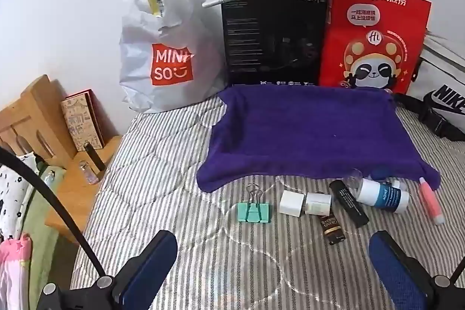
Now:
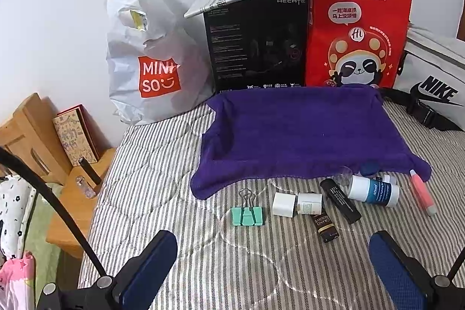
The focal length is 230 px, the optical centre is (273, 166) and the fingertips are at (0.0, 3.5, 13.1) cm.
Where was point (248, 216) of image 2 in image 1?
[254, 212]
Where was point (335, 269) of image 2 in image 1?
[339, 273]
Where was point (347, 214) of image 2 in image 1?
[355, 217]
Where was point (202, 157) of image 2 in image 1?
[210, 149]
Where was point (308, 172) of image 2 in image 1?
[317, 173]
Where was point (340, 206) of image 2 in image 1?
[349, 208]
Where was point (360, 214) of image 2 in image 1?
[368, 218]
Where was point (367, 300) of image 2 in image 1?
[369, 307]
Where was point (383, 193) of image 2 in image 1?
[392, 199]
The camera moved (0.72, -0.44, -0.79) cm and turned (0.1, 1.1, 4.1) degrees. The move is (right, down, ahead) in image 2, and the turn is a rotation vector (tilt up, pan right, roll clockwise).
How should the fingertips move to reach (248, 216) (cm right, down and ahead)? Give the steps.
In image 1: (254, 212)
Lens distortion: small
With the camera's turn undone = (254, 212) rotated by (-0.1, -1.1, -4.1) degrees = (253, 214)
Parallax in x = 253 − 248 = 5 px, too small to triangulate
Depth by eye ≈ 30.8 cm
Right of the camera ≈ -3.5 cm
Down from the camera ≈ 6.8 cm
From the fingertips = (right, down, depth) − fingertips = (-3.5, 6.8, 30.8) − (0.0, 3.5, 13.1) = (-3.5, 3.3, 17.7) cm
Would the fingertips close on that exact spot? no
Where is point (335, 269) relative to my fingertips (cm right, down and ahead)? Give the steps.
In image 1: (339, 273)
Lens distortion: too large to triangulate
Depth by eye ≈ 26.4 cm
Right of the camera ≈ 7.8 cm
Down from the camera ≈ 13.1 cm
From the fingertips = (right, down, depth) − fingertips = (7.8, 13.1, 26.4) − (0.0, 3.5, 13.1) = (7.8, 9.6, 13.3) cm
Would the fingertips close on that exact spot? no
